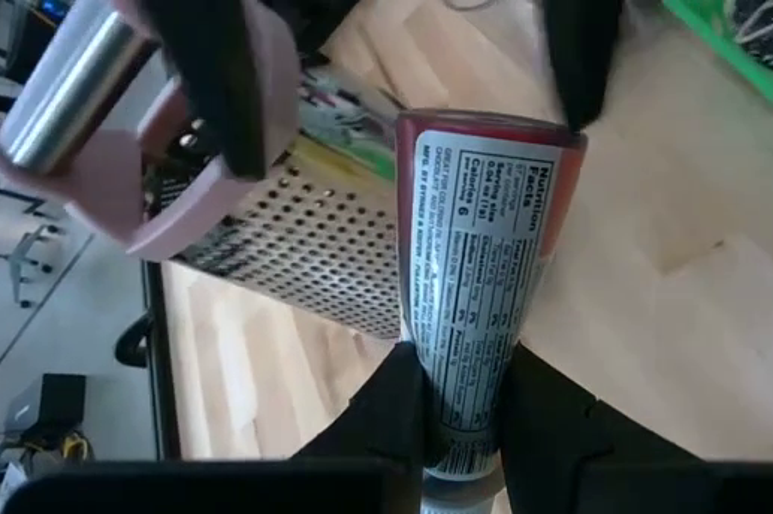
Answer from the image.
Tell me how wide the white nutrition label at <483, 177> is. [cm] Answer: 2.0
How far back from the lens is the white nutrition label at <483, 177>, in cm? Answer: 7.4
